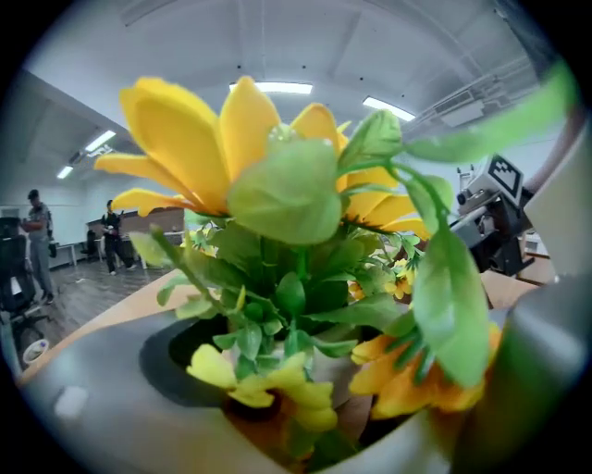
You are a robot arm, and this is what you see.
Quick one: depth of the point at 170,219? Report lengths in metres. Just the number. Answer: 2.78
